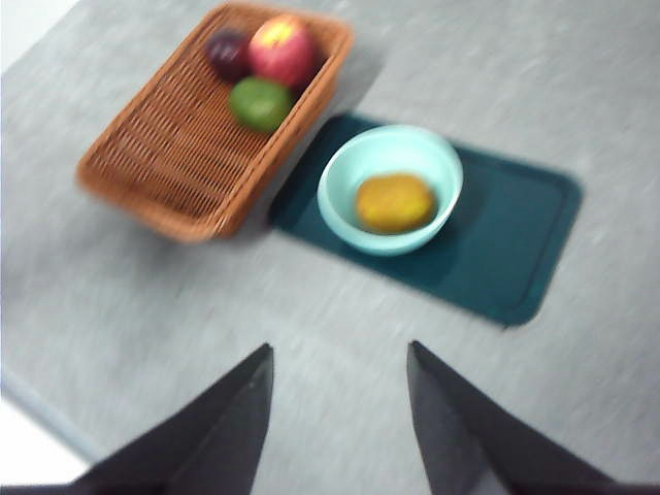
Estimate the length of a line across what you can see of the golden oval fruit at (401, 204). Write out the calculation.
Physical size ≈ 7.1 cm
Edges: (355, 204), (435, 204)
Size in the image = 435 - 355 = 80 px
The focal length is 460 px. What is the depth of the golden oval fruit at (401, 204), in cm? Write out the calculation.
Depth = focal length · physical size / size in the image = 460 · 7.1 / 80 = 40.8 cm
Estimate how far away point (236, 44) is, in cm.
51.0
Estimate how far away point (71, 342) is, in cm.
44.8
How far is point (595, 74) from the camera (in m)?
0.48
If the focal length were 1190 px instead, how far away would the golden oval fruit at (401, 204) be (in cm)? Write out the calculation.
Depth = focal length · physical size / size in the image = 1190 · 7.1 / 80 = 105.6 cm
